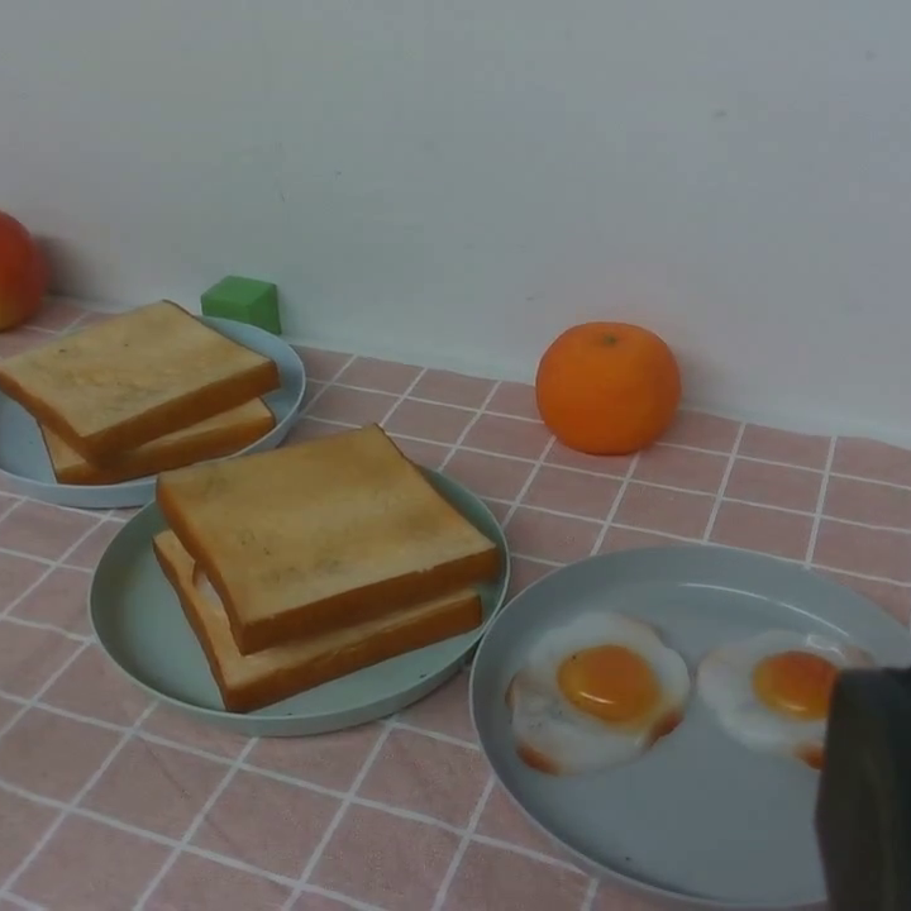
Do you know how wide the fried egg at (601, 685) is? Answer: approximately 0.077 metres
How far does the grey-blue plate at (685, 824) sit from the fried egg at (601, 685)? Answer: approximately 0.067 metres
